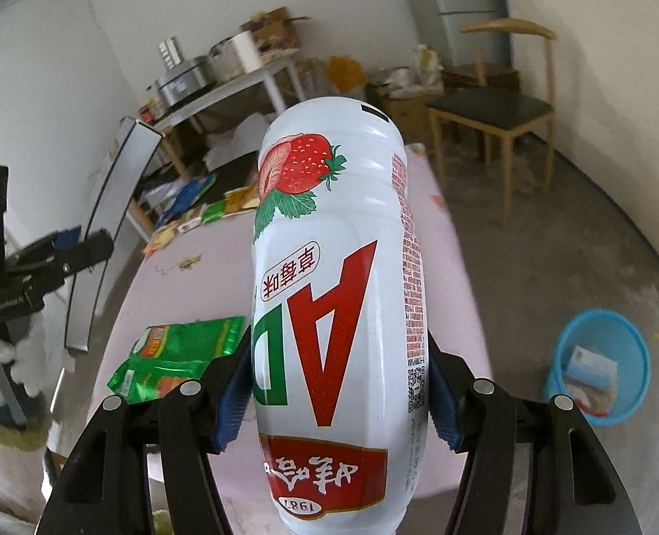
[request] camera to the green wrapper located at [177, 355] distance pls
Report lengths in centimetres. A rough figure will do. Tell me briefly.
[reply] 32 cm or so.
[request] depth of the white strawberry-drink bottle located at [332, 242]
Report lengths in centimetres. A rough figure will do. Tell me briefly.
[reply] Around 9 cm.
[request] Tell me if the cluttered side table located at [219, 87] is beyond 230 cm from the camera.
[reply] no
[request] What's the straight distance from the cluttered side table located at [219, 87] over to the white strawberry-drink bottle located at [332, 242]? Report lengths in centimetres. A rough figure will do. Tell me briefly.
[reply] It's about 120 cm.
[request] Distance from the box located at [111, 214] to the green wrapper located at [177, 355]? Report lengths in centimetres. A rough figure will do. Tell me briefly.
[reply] ~21 cm
